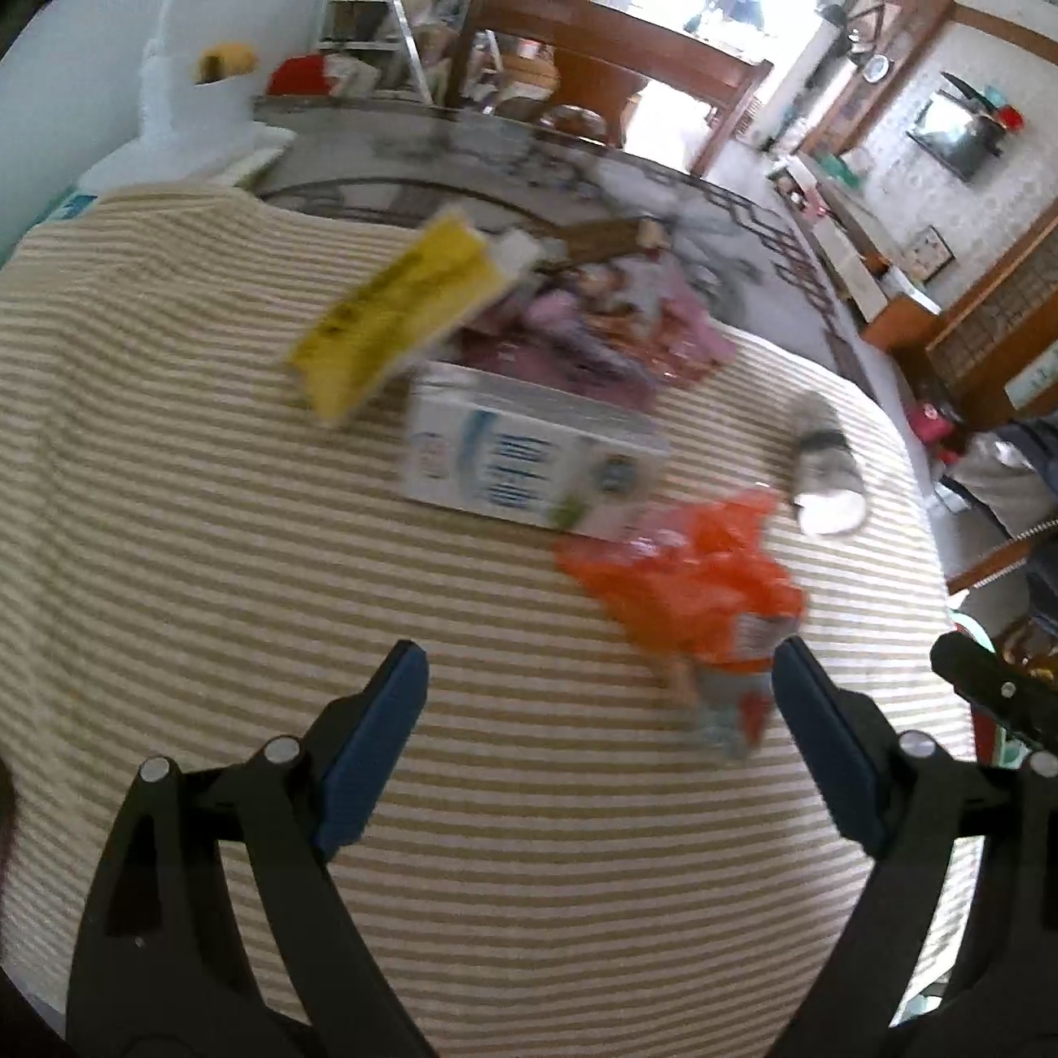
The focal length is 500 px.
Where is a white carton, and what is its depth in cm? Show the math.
Location: (494, 446)
Edges: (406, 426), (657, 481)
Size in the image = √((657 - 406)² + (481 - 426)²) = 257 px
Physical size ≈ 10.7 cm
Distance = focal length · physical size / size in the image = 500 · 10.7 / 257 = 20.8 cm
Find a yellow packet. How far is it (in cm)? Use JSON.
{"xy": [449, 273], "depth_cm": 20.7}
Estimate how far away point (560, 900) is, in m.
0.160
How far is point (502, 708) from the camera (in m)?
0.194
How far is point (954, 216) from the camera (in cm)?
194.5
